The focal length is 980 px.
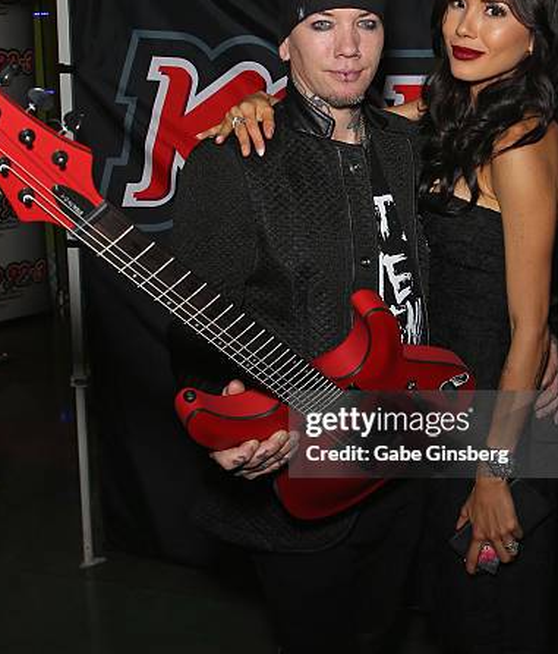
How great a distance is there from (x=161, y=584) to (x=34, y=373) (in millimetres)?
3002

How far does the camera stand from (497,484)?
2.20 m

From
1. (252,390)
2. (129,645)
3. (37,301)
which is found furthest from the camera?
(37,301)

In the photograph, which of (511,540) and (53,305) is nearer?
(511,540)

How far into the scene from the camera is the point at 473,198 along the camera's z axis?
2.11m

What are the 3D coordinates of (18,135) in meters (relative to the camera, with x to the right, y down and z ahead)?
(-0.47, -0.34, 1.74)

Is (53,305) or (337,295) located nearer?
(337,295)

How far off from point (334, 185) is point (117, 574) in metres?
2.34

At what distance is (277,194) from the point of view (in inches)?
81.1

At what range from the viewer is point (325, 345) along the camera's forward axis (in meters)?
2.14

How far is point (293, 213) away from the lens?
2074mm

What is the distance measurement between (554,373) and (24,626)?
2.18 meters

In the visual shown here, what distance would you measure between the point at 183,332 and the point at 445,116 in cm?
81

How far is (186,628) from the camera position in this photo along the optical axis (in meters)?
3.56

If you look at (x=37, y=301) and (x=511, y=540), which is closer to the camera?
(x=511, y=540)

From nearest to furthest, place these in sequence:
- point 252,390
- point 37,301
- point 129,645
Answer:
point 252,390 < point 129,645 < point 37,301

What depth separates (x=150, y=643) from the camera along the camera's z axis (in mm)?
3461

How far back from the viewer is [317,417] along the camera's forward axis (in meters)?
2.08

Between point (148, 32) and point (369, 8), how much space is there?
5.24 feet

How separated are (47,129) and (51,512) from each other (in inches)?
120

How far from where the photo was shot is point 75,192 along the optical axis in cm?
179

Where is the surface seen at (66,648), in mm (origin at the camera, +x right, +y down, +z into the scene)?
(-727, 1099, 3405)

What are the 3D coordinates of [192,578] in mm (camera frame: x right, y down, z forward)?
(-342, 992, 3924)
